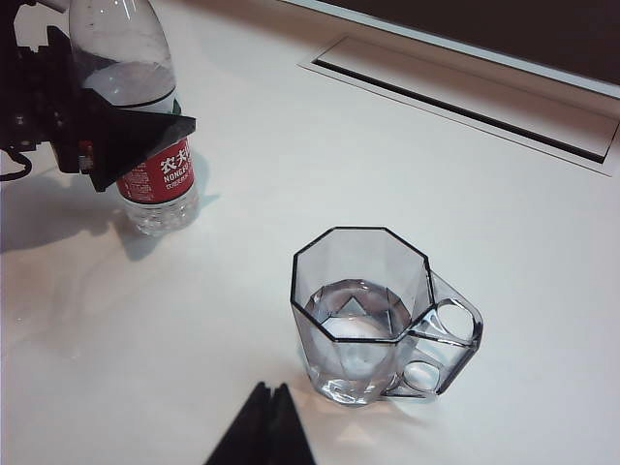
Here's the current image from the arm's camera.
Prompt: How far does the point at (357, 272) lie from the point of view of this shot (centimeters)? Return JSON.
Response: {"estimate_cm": 28.4}

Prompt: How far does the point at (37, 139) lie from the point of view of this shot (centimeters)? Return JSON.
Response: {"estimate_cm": 28.4}

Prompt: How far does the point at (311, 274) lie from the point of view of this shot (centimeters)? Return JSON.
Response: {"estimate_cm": 26.7}

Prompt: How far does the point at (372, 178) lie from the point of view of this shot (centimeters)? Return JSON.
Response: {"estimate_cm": 44.1}

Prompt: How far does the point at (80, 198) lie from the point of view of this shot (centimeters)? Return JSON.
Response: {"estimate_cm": 42.4}

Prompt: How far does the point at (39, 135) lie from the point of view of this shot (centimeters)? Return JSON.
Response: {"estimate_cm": 28.2}

